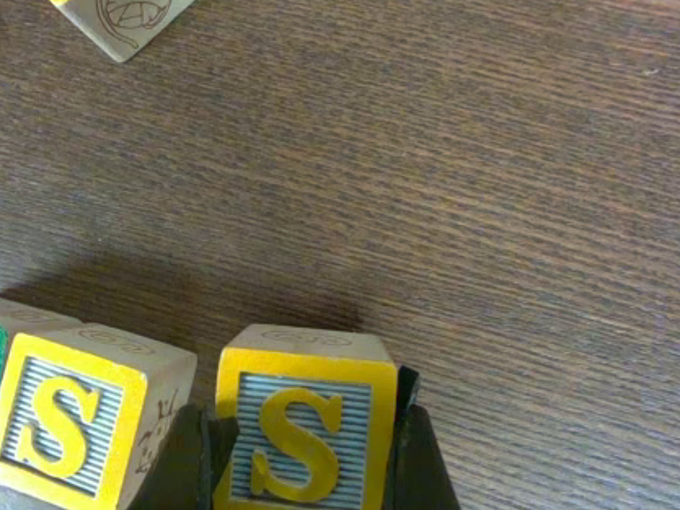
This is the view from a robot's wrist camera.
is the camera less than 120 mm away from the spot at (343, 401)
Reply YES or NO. YES
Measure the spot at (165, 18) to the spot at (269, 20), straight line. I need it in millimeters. About 27 mm.
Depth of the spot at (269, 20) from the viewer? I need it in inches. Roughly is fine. Roughly 5 in.
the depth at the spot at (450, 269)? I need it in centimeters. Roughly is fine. Roughly 13 cm from the viewpoint.
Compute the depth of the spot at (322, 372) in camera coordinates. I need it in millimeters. The depth is 87 mm.
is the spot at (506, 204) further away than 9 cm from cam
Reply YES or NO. YES
